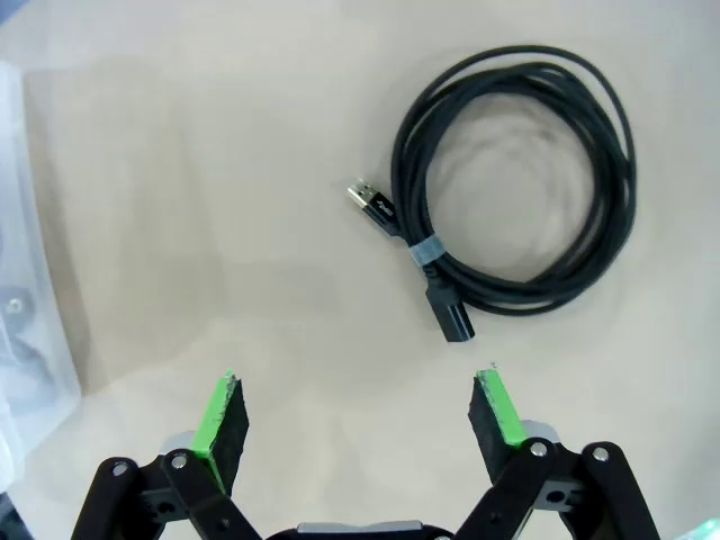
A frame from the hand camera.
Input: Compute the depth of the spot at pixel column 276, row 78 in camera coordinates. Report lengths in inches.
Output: About 8.2 inches
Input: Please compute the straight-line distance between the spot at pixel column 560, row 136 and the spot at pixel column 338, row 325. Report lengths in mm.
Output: About 165 millimeters
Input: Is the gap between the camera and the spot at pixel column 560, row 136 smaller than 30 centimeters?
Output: Yes
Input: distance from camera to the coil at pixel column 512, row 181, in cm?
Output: About 20.6 centimeters
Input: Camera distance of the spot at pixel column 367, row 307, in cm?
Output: About 22.5 centimeters
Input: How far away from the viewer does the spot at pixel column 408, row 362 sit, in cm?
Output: About 22.8 centimeters
